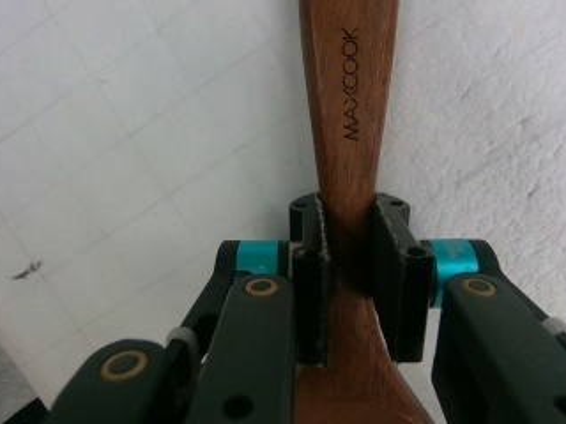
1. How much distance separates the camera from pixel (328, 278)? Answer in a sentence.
Relative to the camera, pixel (328, 278) sits at a depth of 73 millimeters.
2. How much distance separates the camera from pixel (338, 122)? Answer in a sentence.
Relative to the camera, pixel (338, 122) sits at a depth of 83 millimeters.
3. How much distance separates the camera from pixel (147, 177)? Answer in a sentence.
Relative to the camera, pixel (147, 177) sits at a depth of 112 millimeters.
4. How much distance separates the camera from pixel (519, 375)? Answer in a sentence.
Relative to the camera, pixel (519, 375) sits at a depth of 48 millimeters.
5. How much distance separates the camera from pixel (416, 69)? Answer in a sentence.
Relative to the camera, pixel (416, 69) sits at a depth of 99 millimeters.
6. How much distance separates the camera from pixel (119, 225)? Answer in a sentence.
Relative to the camera, pixel (119, 225) sits at a depth of 115 millimeters.
